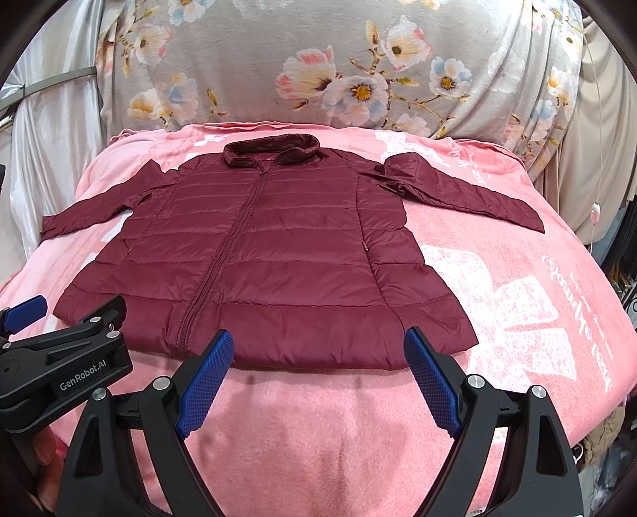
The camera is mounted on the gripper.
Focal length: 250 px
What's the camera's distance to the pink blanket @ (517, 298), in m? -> 0.256 m
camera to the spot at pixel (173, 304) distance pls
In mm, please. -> 212 mm
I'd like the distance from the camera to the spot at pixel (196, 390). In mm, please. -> 71 mm
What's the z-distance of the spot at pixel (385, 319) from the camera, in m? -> 0.205 m
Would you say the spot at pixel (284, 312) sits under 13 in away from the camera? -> yes
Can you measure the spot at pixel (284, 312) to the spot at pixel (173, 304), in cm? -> 11.4 cm
